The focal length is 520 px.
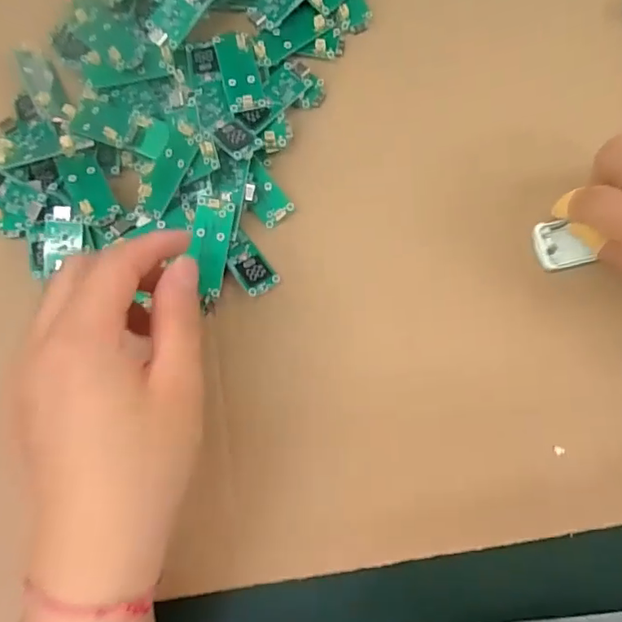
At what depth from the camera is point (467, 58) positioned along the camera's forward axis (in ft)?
0.94

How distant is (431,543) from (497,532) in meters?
0.03

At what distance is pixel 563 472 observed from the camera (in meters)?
0.24

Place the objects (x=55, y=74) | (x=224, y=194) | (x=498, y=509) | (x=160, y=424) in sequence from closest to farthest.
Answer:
1. (x=160, y=424)
2. (x=498, y=509)
3. (x=224, y=194)
4. (x=55, y=74)

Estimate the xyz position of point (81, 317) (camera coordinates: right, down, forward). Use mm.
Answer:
(-80, 2, 187)

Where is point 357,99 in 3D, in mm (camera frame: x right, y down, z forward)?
(26, -116, 289)

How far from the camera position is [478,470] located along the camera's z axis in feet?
0.83

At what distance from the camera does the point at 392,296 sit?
0.27 m

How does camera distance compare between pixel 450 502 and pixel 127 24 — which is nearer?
pixel 450 502

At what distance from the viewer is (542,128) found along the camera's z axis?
0.27 metres

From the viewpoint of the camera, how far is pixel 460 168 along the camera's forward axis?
273 mm

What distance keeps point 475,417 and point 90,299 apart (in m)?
0.18

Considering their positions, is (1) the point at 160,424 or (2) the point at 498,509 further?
(2) the point at 498,509

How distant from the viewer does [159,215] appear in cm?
27.2

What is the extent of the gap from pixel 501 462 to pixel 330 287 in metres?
0.12

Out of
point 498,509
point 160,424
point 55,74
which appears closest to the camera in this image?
point 160,424

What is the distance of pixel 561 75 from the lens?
27.8 centimetres

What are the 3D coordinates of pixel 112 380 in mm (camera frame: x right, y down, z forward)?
(-67, 24, 183)

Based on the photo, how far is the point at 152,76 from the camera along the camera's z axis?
28.7 cm

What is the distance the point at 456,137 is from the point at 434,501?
19.0 cm

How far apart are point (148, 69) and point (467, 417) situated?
0.25 meters

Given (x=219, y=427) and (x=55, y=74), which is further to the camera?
(x=55, y=74)

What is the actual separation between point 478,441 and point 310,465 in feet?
0.28
